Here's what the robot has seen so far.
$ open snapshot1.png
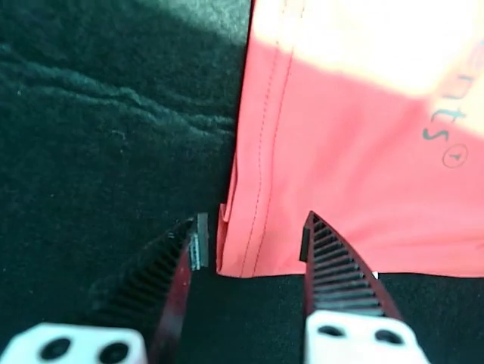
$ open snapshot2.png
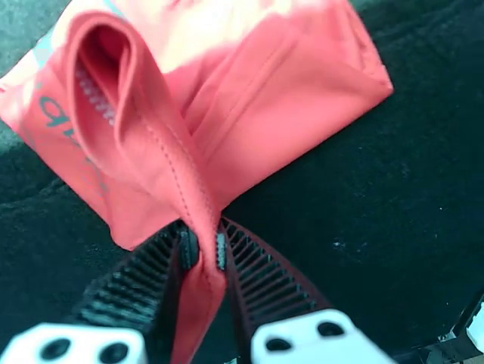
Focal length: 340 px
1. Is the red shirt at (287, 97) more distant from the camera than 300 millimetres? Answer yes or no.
no
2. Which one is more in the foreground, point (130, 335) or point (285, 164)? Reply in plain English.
Between point (130, 335) and point (285, 164), the one closer to the camera is point (130, 335).
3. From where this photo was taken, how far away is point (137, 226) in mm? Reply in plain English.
The image puts point (137, 226) at a depth of 191 millimetres.
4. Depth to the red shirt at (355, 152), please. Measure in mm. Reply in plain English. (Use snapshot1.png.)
The red shirt at (355, 152) appears at a camera distance of 153 millimetres.
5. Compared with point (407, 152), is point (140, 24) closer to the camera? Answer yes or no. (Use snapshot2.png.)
yes
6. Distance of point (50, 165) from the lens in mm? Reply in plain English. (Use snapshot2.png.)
The distance from the camera to point (50, 165) comes out to 186 millimetres.
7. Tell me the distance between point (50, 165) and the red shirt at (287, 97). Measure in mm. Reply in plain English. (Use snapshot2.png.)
As the crow flies, point (50, 165) to the red shirt at (287, 97) is 131 millimetres.
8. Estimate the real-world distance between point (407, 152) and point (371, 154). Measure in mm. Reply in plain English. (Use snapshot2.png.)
Between point (407, 152) and point (371, 154), the distance is 21 millimetres.
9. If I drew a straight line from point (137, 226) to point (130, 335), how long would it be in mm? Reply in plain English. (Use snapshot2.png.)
As the crow flies, point (137, 226) to point (130, 335) is 123 millimetres.
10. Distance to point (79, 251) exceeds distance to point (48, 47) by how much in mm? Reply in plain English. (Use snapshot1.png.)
How much farther point (79, 251) is than point (48, 47) from the camera: 35 millimetres.
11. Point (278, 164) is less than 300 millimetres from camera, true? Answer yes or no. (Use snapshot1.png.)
yes
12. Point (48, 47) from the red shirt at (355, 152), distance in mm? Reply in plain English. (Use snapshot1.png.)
Going straight from point (48, 47) to the red shirt at (355, 152) covers 133 millimetres.
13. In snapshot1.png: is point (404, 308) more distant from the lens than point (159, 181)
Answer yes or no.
yes
